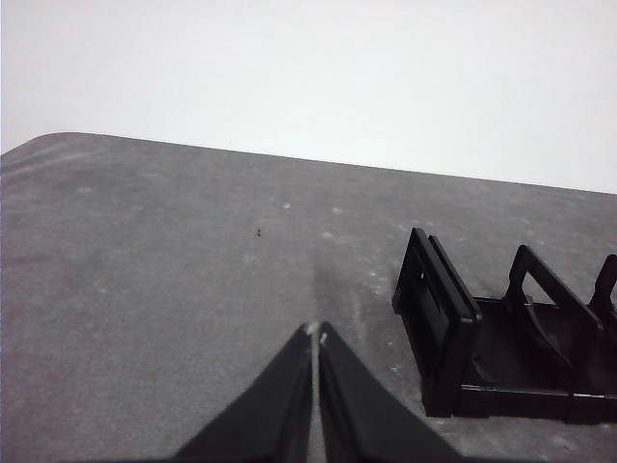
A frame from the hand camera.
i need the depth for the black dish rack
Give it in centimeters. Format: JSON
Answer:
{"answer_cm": 34.2}
